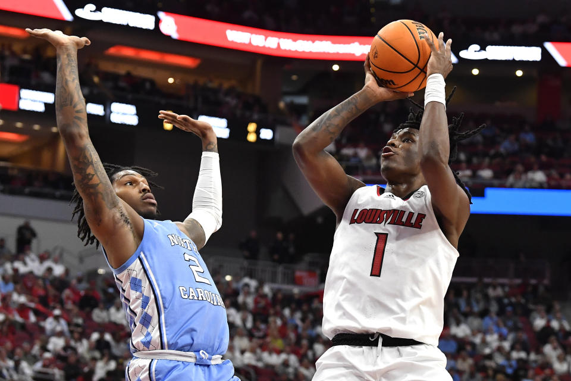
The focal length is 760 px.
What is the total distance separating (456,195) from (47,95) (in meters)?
19.7

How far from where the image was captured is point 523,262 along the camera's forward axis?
20.8 m

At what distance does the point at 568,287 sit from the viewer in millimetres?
22406

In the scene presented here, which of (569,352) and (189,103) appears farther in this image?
(189,103)

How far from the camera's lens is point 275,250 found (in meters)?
21.9

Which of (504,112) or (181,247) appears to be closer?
(181,247)

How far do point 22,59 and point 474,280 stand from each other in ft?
47.3

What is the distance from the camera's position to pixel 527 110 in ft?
91.7

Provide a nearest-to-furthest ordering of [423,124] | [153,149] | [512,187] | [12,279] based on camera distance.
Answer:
[423,124], [12,279], [512,187], [153,149]

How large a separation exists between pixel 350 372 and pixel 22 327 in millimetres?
12025

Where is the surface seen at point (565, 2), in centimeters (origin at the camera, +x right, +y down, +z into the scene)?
(1043, -699, 2838)

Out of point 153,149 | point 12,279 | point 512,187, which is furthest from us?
point 153,149

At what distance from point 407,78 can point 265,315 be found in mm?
13680

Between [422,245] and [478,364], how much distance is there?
41.3 ft

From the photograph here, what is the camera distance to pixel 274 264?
69.2ft

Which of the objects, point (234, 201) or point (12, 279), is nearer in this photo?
point (12, 279)

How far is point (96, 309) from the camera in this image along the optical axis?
1543 centimetres

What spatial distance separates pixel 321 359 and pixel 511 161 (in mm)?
19638

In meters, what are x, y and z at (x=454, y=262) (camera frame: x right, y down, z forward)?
(0.88, 0.37, 3.96)

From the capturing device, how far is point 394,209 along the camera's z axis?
401 cm

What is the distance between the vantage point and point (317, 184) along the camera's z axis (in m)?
4.18

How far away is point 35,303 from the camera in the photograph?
15.1m

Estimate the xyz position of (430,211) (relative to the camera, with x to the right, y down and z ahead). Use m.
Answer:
(0.75, 0.11, 3.92)
